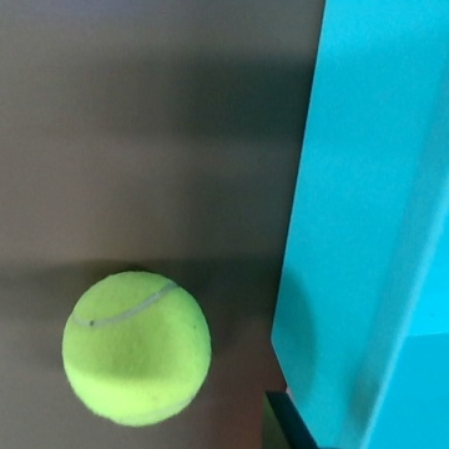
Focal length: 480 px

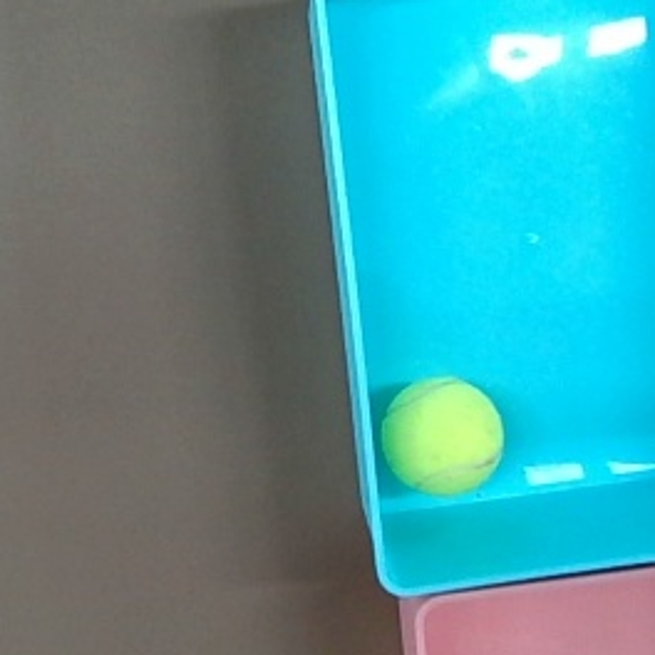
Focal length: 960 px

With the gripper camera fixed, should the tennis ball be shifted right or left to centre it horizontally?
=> Left
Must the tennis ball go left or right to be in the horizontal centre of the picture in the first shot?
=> Right
